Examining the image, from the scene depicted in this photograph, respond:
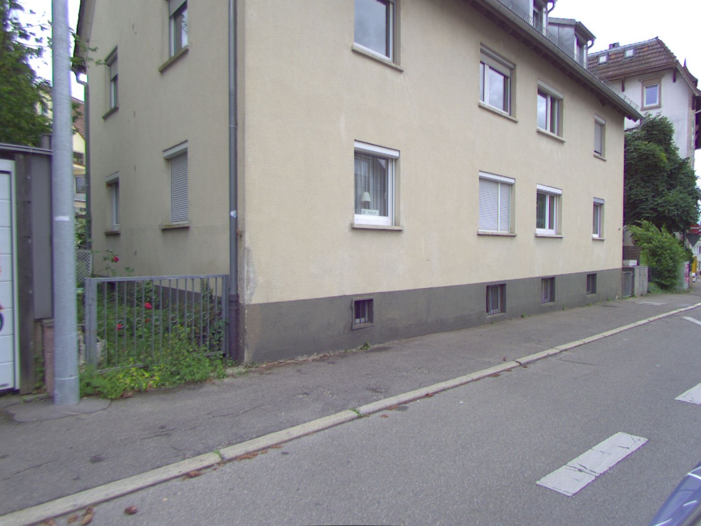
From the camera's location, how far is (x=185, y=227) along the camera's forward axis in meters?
7.44

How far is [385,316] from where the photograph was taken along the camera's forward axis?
25.7 feet

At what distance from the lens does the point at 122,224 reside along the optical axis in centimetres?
1008

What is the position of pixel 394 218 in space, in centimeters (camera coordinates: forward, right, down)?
(817, 82, -79)

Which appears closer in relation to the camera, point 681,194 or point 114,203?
point 114,203

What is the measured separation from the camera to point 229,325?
613cm

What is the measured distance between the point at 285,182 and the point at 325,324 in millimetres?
2213

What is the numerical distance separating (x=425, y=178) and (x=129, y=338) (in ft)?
19.4

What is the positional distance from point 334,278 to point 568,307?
966cm

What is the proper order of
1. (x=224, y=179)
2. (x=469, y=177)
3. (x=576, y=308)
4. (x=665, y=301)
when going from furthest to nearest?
(x=665, y=301), (x=576, y=308), (x=469, y=177), (x=224, y=179)

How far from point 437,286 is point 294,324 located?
3619 millimetres

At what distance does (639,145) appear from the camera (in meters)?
23.3

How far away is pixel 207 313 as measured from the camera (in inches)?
244

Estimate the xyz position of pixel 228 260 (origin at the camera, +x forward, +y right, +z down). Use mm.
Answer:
(6293, -1772, -31)

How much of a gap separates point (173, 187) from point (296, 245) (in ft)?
10.5

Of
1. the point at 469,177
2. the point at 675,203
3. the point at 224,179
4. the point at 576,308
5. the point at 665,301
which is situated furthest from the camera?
the point at 675,203

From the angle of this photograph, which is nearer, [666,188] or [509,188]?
[509,188]

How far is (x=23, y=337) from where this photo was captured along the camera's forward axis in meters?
4.45

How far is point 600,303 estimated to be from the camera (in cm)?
1494

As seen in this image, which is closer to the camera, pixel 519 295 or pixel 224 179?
pixel 224 179

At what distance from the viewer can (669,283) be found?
70.4 ft

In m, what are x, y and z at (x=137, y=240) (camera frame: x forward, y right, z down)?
(9.33, -4.56, -0.46)

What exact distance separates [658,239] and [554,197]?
11.9 m
